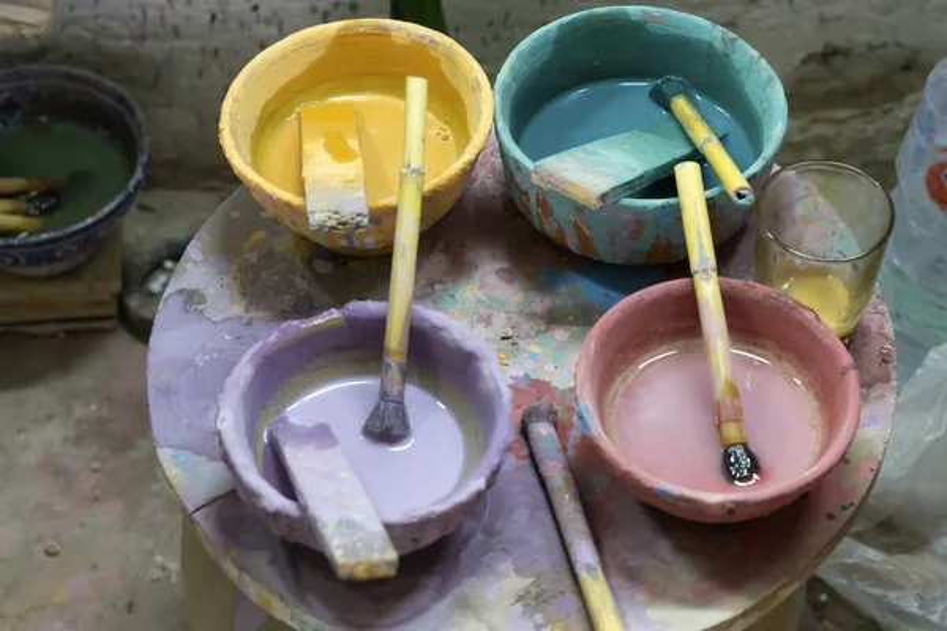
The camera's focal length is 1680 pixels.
In this image, the depth of the yellow ceramic bowl located at (349, 67) is roughly 92 cm.
The distance between the lens and the drinking glass located at (823, 238) is 89 cm.
The teal ceramic bowl located at (635, 60) appears at a camera distance of 93 cm.
The pink ceramic bowl located at (750, 333) sits 82 cm from the camera.
Looking through the camera, the paintbrush with yellow handle located at (403, 276) is about 79 cm away.
Of the spot at pixel (67, 237) and the spot at pixel (447, 462), the more distant from the viewpoint is the spot at pixel (67, 237).
